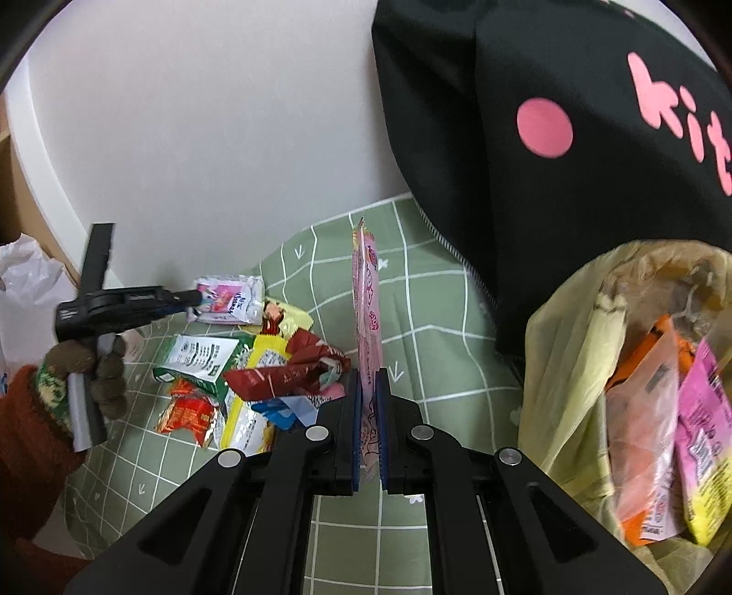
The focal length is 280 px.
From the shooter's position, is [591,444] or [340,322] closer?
[591,444]

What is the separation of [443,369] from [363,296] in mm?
90

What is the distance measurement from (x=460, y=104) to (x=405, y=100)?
4.7cm

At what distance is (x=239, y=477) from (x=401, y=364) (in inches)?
6.04

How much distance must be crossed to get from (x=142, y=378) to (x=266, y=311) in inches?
9.00

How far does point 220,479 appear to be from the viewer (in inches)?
2.13

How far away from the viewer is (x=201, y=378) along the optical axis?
0.787 feet

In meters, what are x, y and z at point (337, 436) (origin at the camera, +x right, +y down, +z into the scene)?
(-0.009, 0.040, 0.081)

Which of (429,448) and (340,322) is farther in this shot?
(340,322)

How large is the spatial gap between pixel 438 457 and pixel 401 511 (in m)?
0.138

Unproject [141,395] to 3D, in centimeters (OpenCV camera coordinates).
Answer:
(-30.1, 11.8, 27.5)

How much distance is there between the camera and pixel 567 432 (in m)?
0.084

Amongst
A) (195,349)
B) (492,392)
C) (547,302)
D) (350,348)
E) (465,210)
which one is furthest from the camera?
(195,349)

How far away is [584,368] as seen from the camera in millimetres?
88

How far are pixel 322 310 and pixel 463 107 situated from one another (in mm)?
201

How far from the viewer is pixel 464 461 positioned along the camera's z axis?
64mm

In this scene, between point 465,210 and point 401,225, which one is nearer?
point 465,210

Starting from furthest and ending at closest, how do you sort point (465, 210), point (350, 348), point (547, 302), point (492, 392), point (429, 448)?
point (350, 348) > point (465, 210) > point (492, 392) > point (547, 302) > point (429, 448)

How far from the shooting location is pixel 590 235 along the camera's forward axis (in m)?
0.130

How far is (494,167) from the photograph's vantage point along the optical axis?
0.460 feet

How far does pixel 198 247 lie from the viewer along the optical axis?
326 mm

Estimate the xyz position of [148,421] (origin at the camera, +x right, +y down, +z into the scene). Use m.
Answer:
(-0.262, 0.138, 0.245)

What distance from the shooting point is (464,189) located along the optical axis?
0.610 feet
